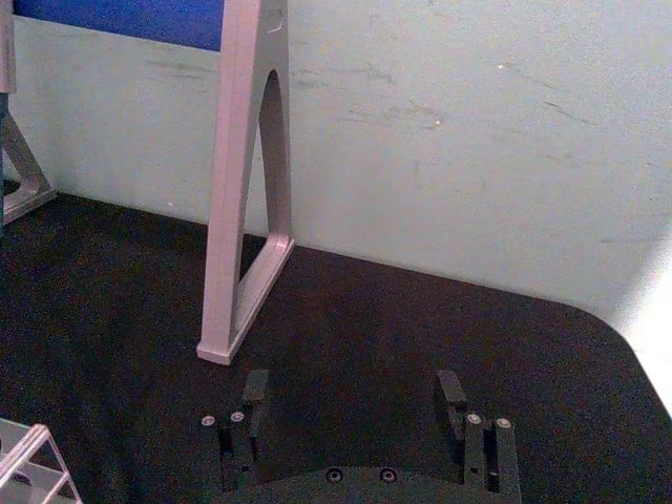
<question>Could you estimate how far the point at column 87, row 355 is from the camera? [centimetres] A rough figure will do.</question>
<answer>30</answer>
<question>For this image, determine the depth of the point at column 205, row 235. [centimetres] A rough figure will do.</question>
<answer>44</answer>
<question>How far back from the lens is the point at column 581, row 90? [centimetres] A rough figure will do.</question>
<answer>32</answer>
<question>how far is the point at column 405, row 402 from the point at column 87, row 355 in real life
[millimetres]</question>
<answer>234</answer>
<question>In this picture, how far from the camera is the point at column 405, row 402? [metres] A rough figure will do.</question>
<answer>0.30</answer>
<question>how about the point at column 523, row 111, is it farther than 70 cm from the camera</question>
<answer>No</answer>
